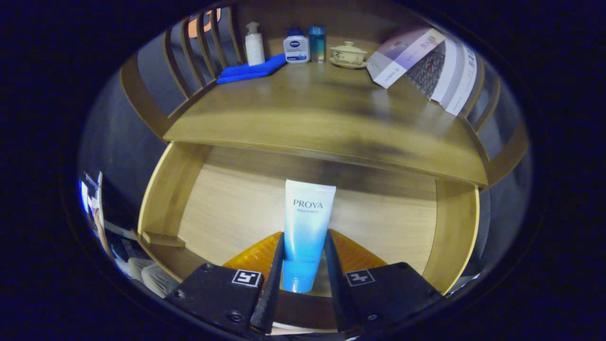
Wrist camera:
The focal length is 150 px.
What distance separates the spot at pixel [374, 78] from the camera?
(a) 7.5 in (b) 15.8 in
(a) 7.5 in
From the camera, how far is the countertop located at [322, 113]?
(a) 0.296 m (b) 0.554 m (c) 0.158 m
(c) 0.158 m
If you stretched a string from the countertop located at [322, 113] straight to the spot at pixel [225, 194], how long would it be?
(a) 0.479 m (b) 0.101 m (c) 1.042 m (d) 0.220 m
(d) 0.220 m
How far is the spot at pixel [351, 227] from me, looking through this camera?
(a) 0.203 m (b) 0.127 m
(a) 0.203 m
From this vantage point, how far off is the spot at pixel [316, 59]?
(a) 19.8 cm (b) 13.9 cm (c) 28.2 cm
(c) 28.2 cm
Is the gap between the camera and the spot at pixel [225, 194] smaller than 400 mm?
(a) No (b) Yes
(b) Yes
